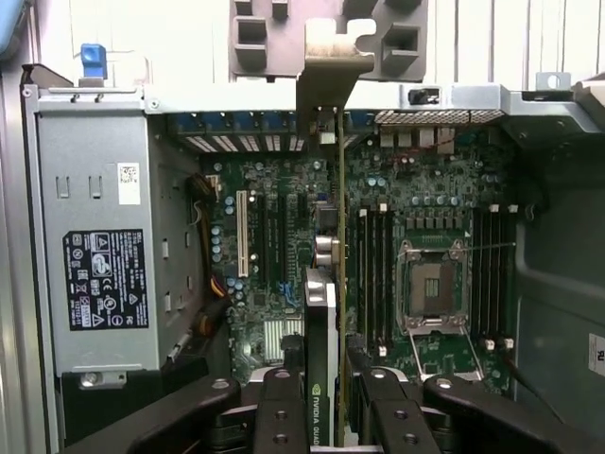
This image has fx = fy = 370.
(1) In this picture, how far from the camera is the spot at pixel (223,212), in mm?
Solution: 377 mm
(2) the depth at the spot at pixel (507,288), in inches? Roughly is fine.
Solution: 16 in
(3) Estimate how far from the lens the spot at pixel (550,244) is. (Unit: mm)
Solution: 350 mm
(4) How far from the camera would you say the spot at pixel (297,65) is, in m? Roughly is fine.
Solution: 0.39 m
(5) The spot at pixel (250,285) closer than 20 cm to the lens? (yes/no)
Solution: no
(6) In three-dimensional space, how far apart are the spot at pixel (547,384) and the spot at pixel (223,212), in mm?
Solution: 358 mm
